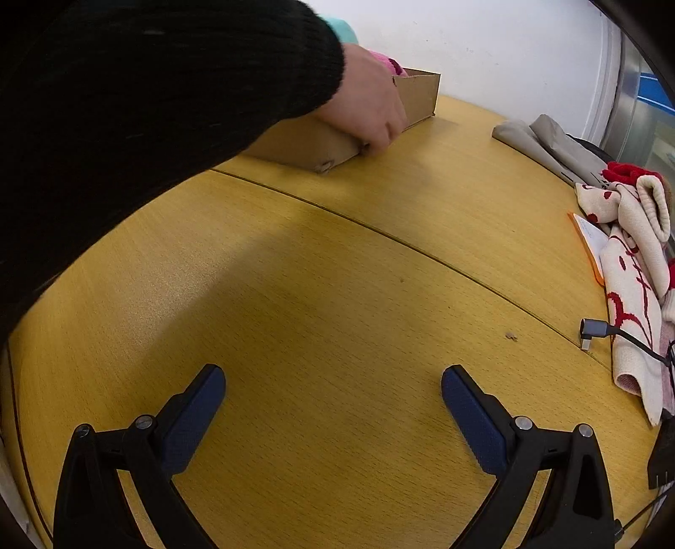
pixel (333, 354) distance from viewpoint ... 12.2cm
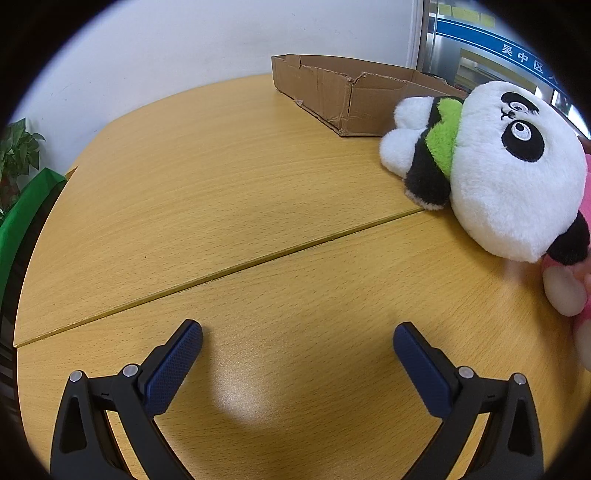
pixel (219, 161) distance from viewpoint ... 20.7cm
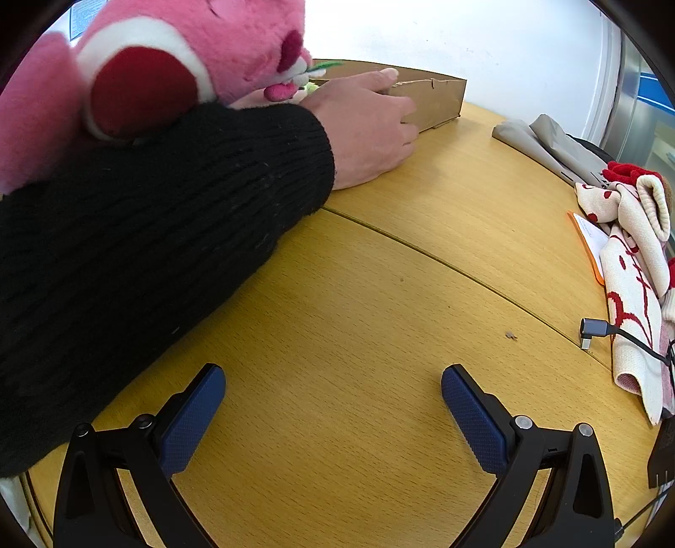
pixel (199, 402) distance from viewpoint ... 8.3cm
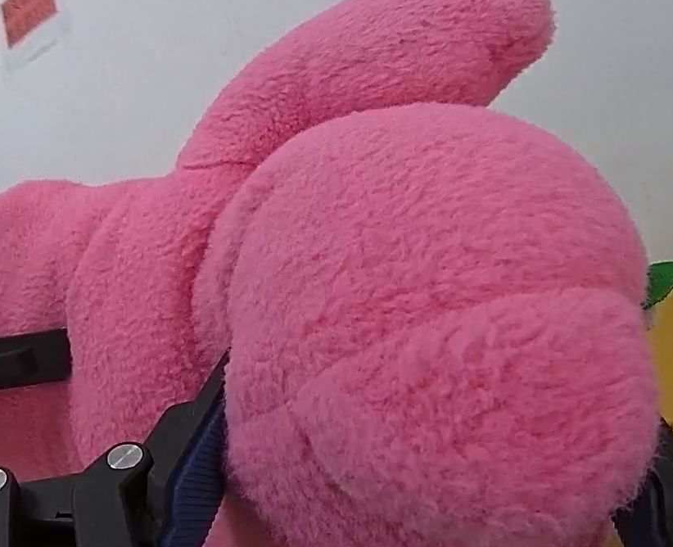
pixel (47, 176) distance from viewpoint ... 101.1cm
